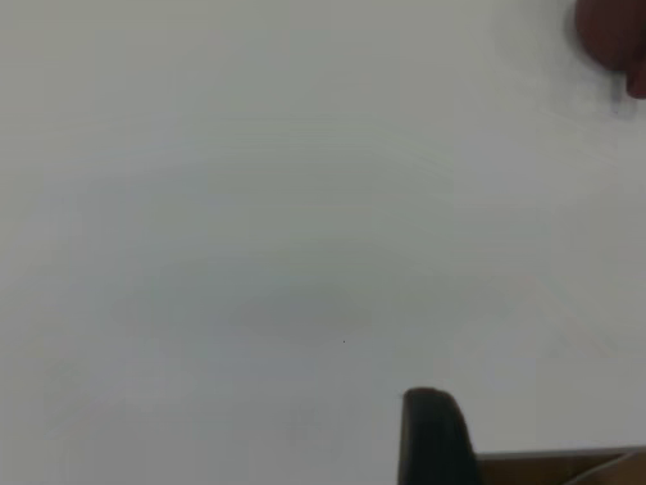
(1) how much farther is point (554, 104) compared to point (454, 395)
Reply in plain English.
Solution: The difference in camera distance, point (554, 104) minus point (454, 395), is 10.0cm.
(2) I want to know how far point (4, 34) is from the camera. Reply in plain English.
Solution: Point (4, 34) is at a depth of 59.6cm.
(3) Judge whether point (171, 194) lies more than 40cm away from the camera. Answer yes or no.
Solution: Yes.
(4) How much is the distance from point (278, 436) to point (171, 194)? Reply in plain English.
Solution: A straight line from point (278, 436) to point (171, 194) would be 18.3cm long.
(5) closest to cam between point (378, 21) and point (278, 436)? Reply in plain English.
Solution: Measured from the camera, the closer of point (378, 21) and point (278, 436) is point (278, 436).
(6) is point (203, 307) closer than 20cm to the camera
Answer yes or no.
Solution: No.
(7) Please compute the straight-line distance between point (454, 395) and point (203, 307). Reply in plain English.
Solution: The distance from point (454, 395) to point (203, 307) is 16.6cm.
